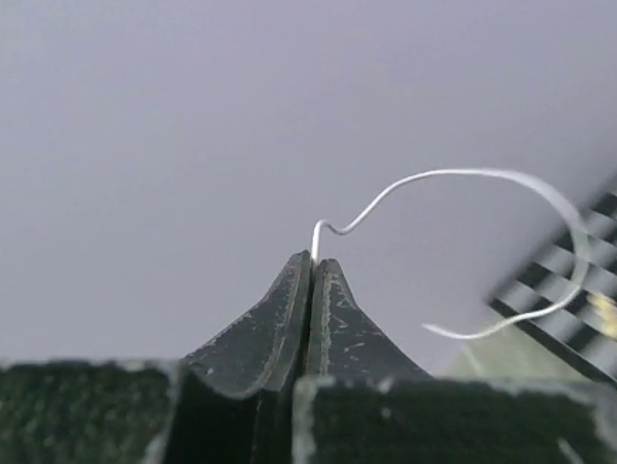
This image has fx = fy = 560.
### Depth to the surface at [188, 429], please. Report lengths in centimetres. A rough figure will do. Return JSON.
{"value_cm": 4}

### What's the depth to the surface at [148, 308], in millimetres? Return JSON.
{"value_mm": 562}

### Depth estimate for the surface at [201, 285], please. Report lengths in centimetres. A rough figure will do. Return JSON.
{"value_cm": 58}

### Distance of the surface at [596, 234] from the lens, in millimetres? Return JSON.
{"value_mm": 703}

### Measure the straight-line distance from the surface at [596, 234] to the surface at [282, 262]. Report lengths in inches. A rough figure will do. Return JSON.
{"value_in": 16}

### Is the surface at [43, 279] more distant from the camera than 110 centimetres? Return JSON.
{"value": false}

